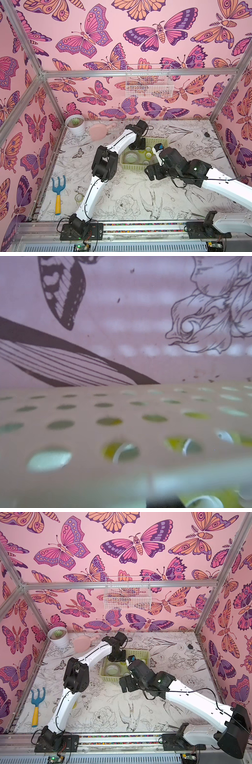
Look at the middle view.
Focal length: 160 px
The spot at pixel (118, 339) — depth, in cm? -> About 9.6 cm.
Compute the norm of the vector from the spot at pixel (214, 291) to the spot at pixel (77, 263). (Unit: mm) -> I'd say 81 mm.
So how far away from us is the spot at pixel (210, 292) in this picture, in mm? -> Maybe 104 mm.
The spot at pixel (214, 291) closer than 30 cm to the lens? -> yes
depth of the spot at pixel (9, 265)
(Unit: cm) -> It's 7.5 cm away.
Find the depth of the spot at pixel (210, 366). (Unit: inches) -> It's roughly 4.5 in from the lens.
